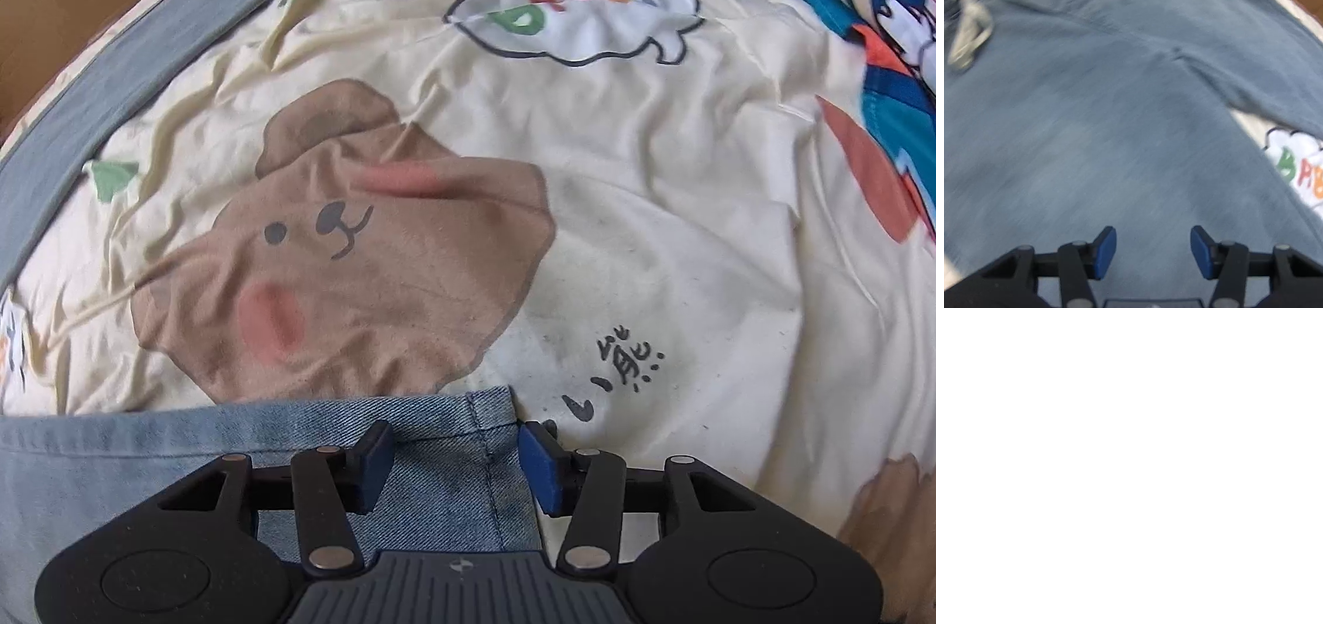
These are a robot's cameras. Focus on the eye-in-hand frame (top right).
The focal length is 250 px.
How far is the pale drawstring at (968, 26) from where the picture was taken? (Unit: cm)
18.6 cm
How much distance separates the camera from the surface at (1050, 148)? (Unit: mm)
177 mm
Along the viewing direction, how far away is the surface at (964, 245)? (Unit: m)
0.145 m
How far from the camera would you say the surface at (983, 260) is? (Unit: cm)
14.5 cm
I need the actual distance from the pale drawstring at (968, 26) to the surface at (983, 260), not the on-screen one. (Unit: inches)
8.5 in
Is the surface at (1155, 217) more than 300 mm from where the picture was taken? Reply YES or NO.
NO
